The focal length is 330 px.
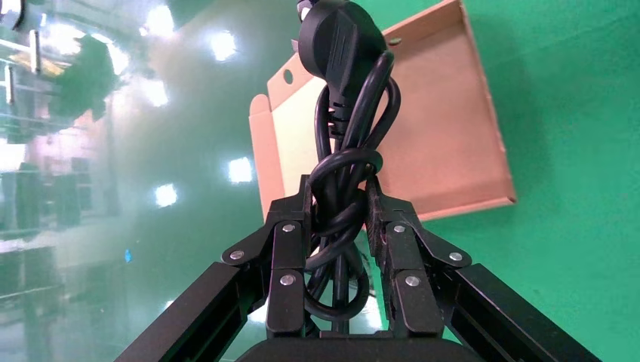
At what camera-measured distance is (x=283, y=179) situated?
22.56 inches

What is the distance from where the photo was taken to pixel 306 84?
533 mm

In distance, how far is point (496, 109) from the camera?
1.227 ft

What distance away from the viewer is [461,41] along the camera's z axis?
1.283 feet

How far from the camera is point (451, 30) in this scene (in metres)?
0.397

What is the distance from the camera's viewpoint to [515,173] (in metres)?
0.366
